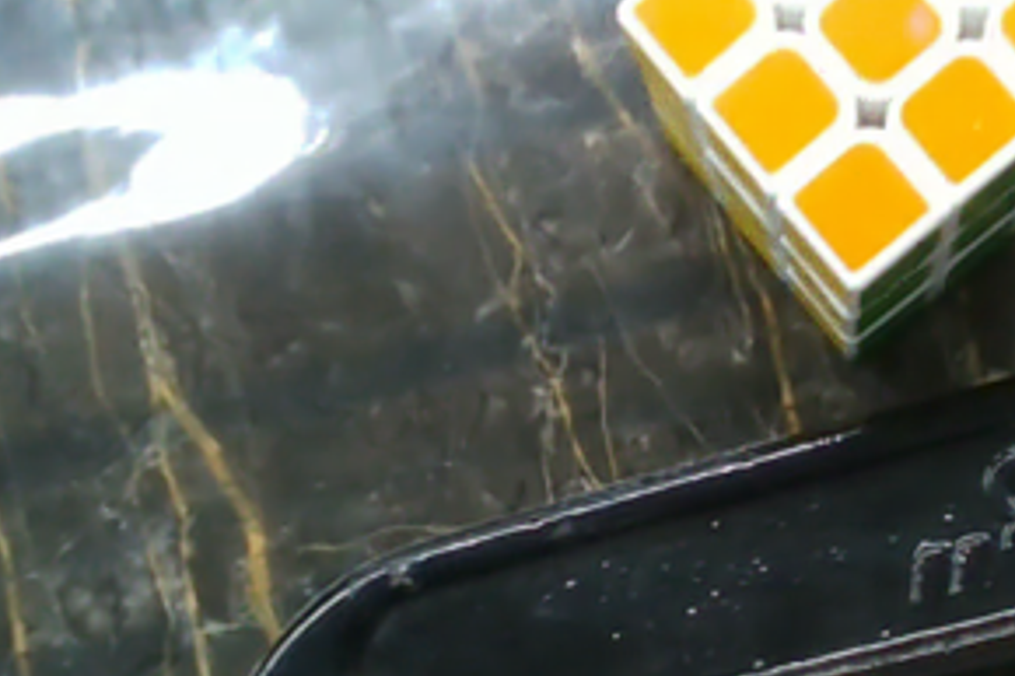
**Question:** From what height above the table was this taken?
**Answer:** It's 10.6 in up.

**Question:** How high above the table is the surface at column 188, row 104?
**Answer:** It's 0.0 in up.

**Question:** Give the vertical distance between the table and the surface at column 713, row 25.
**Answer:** It's 2.2 in up.

